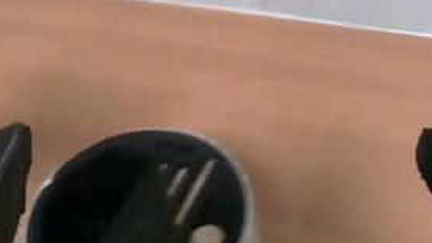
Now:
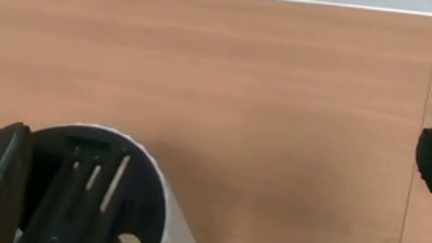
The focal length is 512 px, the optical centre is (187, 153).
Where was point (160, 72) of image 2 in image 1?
[207, 91]
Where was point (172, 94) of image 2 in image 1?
[219, 113]
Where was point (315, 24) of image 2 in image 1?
[361, 48]
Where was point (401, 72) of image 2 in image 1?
out of view
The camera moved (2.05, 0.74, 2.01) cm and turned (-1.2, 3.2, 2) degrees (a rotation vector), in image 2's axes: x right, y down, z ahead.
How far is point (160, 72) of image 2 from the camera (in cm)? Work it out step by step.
In image 1: (207, 91)
Lens distortion: small
Corrected for the turn = (207, 91) rotated by (1.2, -3.2, -2) degrees = (176, 80)
Parallax in x = 176 - 160 = 16 px
Pixels from centre = 176 - 187 = -11 px
Depth = (focal length * move right - pixels from centre * move ahead) / parallax = (512 * 2.05 - (-11) * 2.01) / 16 = (1049.6 - (-22.11)) / 16 = 1071.71 / 16 = 67.0 cm
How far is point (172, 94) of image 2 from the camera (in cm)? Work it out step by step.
In image 1: (219, 113)
Lens distortion: small
Corrected for the turn = (219, 113) rotated by (1.2, -3.2, -2) degrees = (189, 102)
Parallax in x = 189 - 172 = 17 px
Pixels from centre = 189 - 187 = 2 px
Depth = (focal length * move right - pixels from centre * move ahead) / parallax = (512 * 2.05 - 2 * 2.01) / 17 = (1049.6 - 4.02) / 17 = 1045.58 / 17 = 61.5 cm
